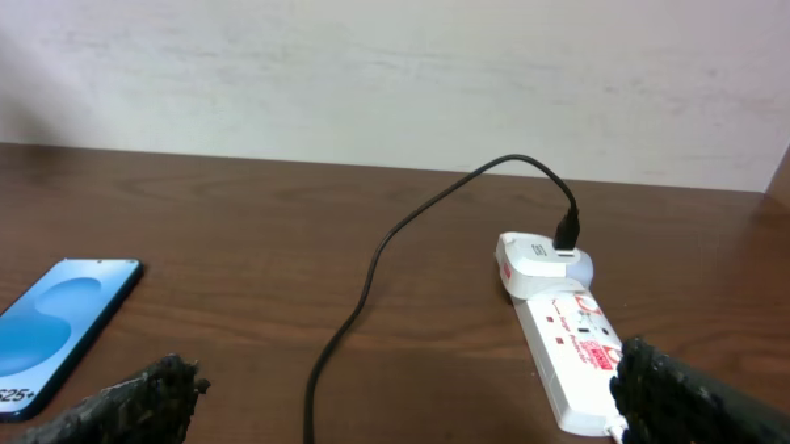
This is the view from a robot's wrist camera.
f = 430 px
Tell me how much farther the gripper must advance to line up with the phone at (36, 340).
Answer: around 163mm
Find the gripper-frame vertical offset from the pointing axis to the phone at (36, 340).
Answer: down by 118mm
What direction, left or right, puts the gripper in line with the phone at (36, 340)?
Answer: left
